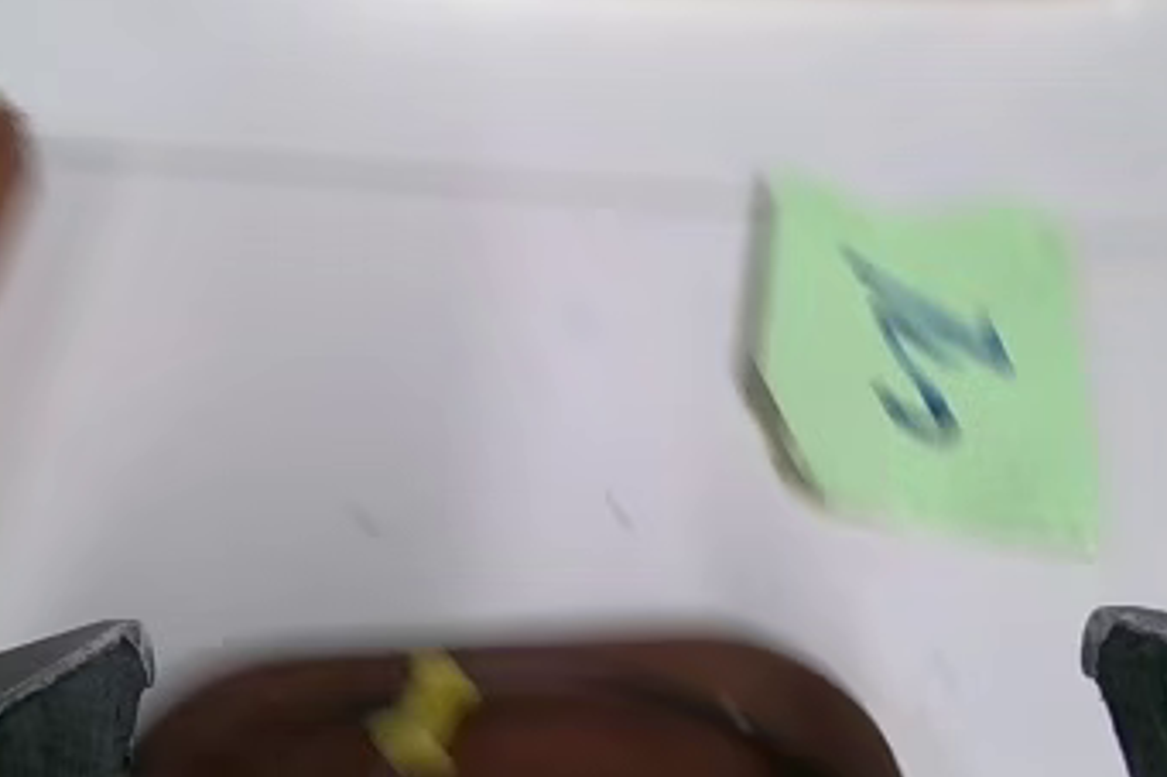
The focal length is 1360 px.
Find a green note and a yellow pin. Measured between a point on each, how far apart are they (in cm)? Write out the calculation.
Green note: at (915, 344), depth ≈ 23.5 cm
Yellow pin: at (415, 730), depth ≈ 16.7 cm
Gap across the image ≈ 10.5 cm
Depth gap = 23.5 − 16.7 = 6.8 cm
Total distance = √(gap across the image² + depth gap²) = √(10.5² + 6.8²) = 12.5 cm
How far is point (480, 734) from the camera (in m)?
0.168
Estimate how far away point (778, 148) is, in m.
0.271
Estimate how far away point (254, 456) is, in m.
0.210
